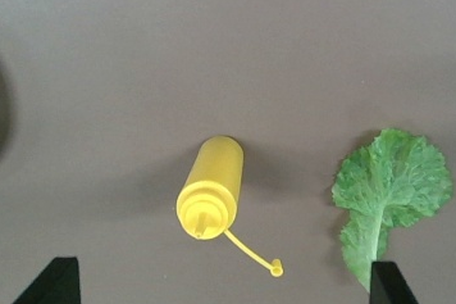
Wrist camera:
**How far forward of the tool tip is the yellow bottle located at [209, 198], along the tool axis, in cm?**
It's 21.2cm.

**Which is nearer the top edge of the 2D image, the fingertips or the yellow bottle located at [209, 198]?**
The yellow bottle located at [209, 198] is nearer the top of the 2D image than the fingertips.

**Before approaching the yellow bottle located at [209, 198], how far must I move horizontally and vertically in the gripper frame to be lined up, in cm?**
Shift 2.7cm left and 4.6cm down.

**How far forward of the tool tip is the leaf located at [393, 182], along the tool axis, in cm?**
It's 33.7cm.

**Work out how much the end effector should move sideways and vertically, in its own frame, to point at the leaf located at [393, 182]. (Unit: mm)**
Shift 149mm right and 73mm down.

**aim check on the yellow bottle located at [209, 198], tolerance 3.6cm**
no

